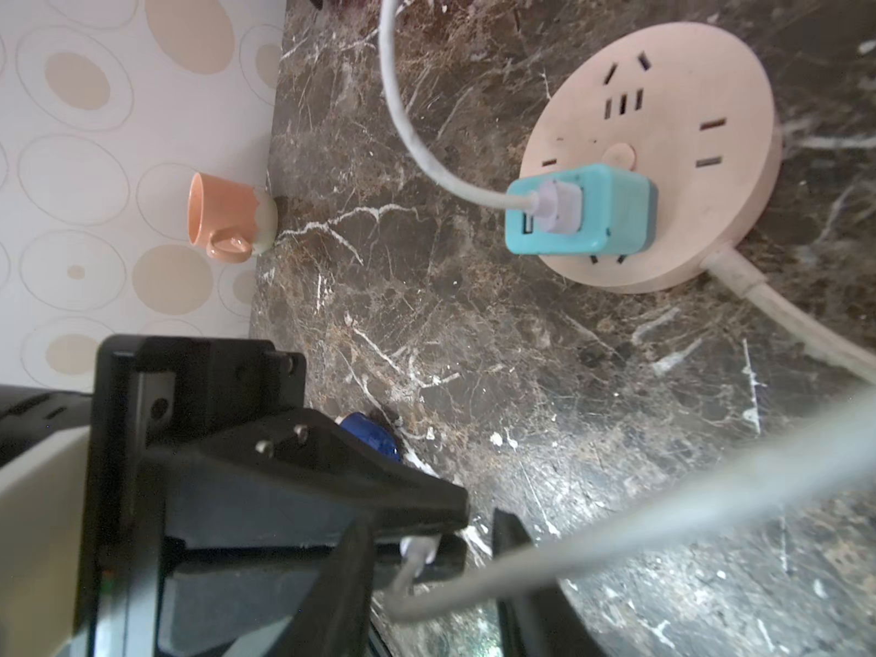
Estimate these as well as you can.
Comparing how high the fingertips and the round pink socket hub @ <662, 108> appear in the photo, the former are lower.
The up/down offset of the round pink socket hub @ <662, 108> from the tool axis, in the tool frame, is 9.5 cm up.
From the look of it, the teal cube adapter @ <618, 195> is 11.6 cm from the camera.
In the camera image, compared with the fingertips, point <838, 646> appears lower.
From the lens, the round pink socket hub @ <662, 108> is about 14.7 cm away.
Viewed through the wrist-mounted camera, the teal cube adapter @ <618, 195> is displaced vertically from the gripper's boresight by 7.1 cm up.
